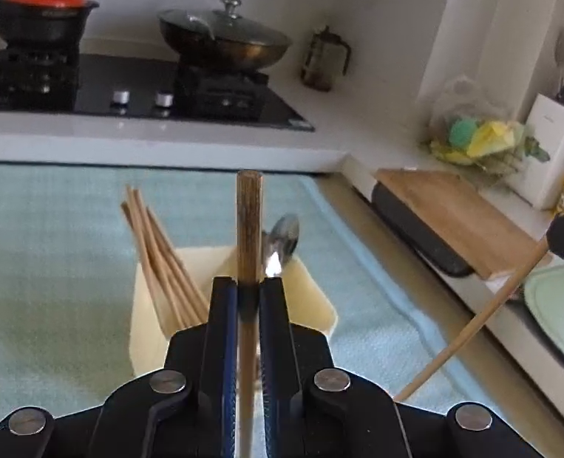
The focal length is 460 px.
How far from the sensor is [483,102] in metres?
0.999

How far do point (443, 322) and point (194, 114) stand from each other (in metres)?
0.607

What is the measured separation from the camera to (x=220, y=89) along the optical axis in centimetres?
97.5

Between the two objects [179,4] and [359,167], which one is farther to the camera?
[179,4]

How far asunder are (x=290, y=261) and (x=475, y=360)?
0.329 m

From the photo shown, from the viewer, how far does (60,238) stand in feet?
1.829

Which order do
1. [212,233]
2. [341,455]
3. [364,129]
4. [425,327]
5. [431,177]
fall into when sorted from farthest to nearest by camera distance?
1. [364,129]
2. [431,177]
3. [212,233]
4. [425,327]
5. [341,455]

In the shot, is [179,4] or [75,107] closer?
[75,107]

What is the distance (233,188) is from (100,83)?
40.2 centimetres

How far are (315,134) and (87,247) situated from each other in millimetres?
563

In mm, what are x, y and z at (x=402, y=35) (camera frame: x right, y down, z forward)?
(315, -483, 1059)

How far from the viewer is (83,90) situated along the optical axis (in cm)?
83.3

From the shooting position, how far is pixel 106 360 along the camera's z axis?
16.98 inches

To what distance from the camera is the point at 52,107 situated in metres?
0.734

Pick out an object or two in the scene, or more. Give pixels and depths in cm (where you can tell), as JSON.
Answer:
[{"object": "darker chopstick", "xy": [247, 233]}, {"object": "cream utensil holder", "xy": [312, 308], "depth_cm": 42.1}]

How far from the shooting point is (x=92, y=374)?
0.411 metres

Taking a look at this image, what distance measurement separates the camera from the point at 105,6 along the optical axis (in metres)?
1.049

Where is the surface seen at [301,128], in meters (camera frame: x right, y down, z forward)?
(0.044, -0.215, 0.968)
